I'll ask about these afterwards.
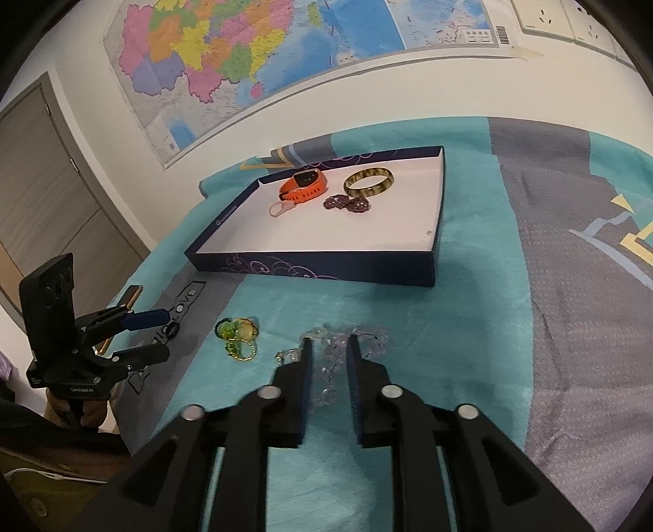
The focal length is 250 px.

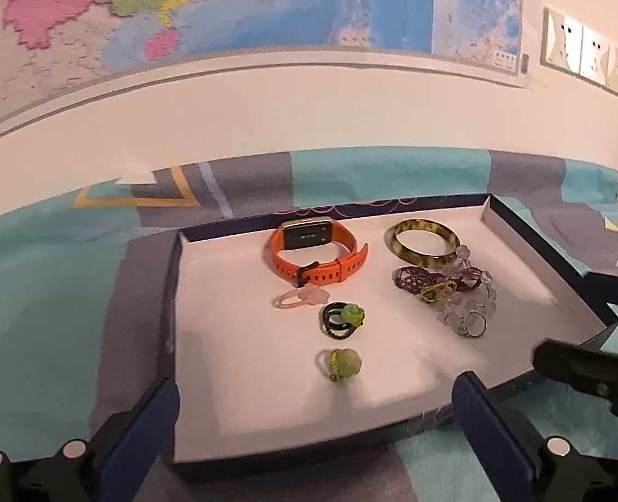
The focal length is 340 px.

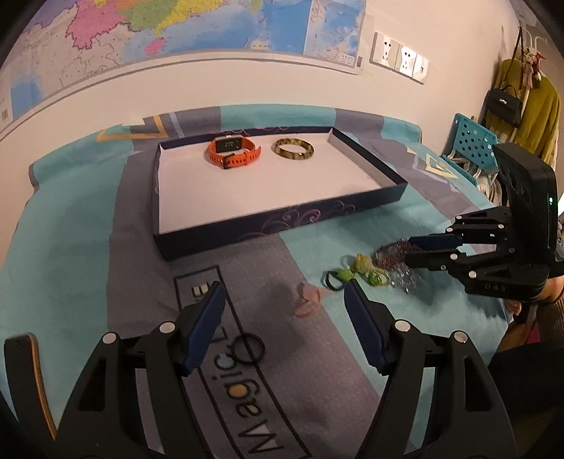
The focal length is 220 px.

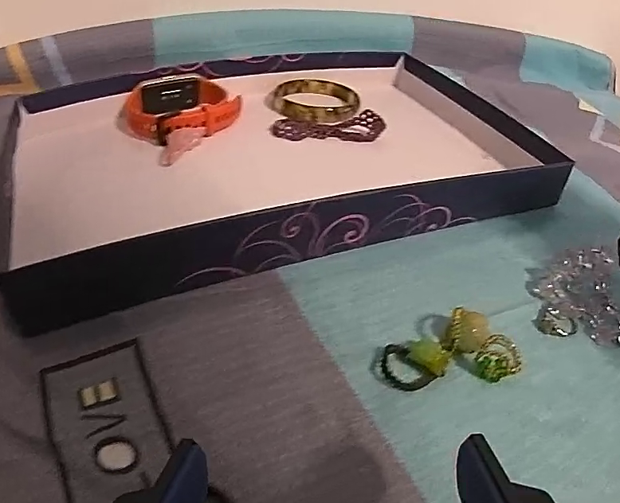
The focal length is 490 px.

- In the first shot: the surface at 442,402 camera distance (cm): 10.9
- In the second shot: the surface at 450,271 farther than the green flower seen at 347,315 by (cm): 3.9
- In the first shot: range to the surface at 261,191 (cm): 38.3
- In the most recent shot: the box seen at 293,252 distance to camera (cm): 20.3
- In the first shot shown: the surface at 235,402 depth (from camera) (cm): 15.4
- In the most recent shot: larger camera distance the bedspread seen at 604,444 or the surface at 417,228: surface at 417,228
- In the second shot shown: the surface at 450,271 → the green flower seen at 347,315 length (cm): 9.5
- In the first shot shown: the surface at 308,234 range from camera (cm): 25.8
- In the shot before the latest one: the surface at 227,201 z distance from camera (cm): 22.3
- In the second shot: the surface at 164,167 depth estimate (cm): 32.8
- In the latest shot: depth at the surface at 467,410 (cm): 15.8
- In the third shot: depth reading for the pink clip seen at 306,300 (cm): 15.8
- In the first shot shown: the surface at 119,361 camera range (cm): 14.3
